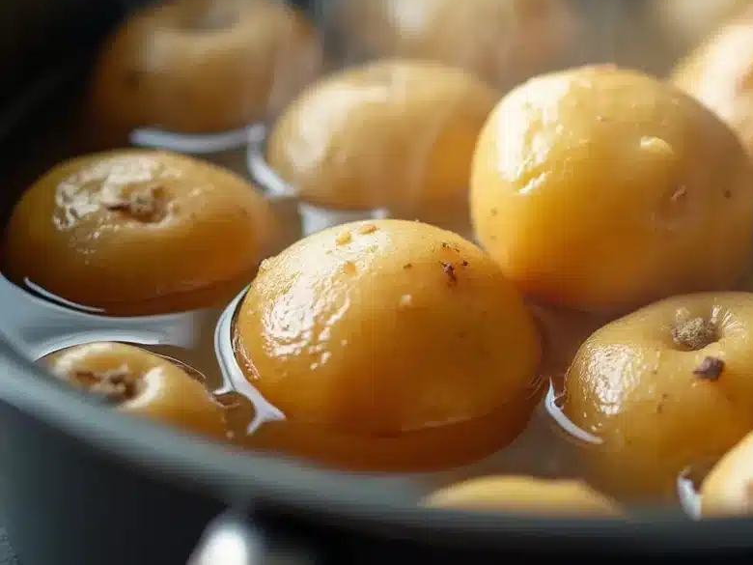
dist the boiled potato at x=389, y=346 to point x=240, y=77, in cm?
12.8 cm

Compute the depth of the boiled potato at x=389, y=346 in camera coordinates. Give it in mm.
Its depth is about 375 mm.

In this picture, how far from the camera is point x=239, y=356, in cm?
Maybe 40.0 cm.

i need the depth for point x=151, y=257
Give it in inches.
About 16.3 in.

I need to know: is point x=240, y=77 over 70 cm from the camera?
no

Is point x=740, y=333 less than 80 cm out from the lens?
yes

